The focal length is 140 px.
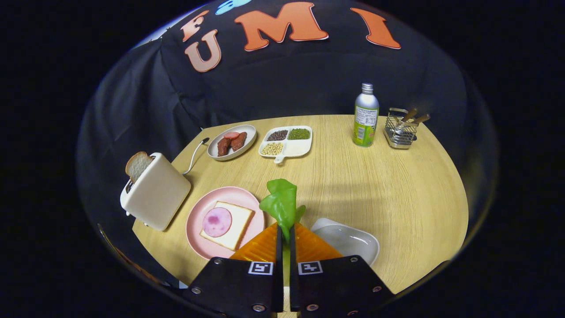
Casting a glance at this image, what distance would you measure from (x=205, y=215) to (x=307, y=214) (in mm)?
226

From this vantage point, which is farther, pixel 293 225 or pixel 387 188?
pixel 387 188

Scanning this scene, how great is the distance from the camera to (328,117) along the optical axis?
523mm

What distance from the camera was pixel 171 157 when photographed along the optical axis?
2.962 ft

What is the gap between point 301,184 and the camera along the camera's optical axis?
0.32 meters

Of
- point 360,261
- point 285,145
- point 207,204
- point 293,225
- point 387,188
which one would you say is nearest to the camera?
point 360,261

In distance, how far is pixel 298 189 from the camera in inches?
12.45

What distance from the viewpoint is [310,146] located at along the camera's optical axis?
39.5cm

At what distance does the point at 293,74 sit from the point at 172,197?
2.260 feet

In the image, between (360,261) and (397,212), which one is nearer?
(360,261)

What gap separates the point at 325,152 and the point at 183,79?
114.3 cm

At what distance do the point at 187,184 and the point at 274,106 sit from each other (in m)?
0.58

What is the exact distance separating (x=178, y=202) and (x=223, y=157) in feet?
0.73

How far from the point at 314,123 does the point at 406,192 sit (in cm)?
40.4

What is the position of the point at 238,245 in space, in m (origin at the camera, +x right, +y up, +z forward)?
(-0.092, -0.174, 0.223)

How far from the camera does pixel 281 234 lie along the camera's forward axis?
11.7 centimetres

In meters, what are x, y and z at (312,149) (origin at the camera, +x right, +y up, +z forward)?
(0.073, 0.052, 0.408)

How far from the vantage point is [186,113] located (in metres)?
0.88

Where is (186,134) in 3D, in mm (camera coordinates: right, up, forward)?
(-817, 283, 947)

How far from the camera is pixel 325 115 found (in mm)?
538

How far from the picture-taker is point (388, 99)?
442 mm

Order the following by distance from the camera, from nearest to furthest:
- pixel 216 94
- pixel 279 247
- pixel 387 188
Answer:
1. pixel 279 247
2. pixel 387 188
3. pixel 216 94

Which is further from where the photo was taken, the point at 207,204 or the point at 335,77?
the point at 335,77
